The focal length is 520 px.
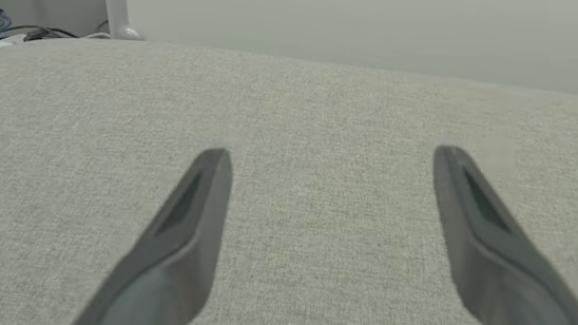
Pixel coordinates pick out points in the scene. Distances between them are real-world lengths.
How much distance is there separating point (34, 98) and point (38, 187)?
10.8 centimetres

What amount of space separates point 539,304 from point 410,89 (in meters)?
0.369

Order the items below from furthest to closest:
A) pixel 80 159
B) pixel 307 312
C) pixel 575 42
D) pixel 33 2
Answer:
pixel 33 2 → pixel 575 42 → pixel 80 159 → pixel 307 312

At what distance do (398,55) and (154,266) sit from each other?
64.4cm

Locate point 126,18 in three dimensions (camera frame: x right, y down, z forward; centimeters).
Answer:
(-23.3, -20.8, 73.2)

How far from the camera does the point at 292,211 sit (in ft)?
0.965

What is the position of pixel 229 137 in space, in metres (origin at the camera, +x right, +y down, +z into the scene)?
(-0.039, -0.017, 0.345)

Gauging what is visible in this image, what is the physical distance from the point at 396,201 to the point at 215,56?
0.233 meters

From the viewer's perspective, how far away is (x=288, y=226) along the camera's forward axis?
285 millimetres

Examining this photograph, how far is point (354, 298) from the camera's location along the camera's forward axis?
0.253 meters

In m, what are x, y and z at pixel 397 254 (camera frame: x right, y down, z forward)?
(0.058, 0.049, 0.274)

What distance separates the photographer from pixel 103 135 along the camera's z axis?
34.3 centimetres

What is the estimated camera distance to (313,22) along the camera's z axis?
672mm

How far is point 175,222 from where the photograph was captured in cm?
8.5

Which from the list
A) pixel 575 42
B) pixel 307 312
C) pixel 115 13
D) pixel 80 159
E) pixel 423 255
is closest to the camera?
pixel 307 312

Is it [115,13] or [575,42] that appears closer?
[575,42]

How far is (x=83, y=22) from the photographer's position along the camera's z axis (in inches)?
51.35

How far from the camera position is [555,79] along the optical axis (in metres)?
0.657

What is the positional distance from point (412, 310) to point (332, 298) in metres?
0.039

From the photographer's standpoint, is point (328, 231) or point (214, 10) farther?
point (214, 10)

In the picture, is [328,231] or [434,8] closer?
[328,231]

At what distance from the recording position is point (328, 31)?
67.6 cm

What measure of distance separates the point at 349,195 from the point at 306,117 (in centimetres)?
8.6
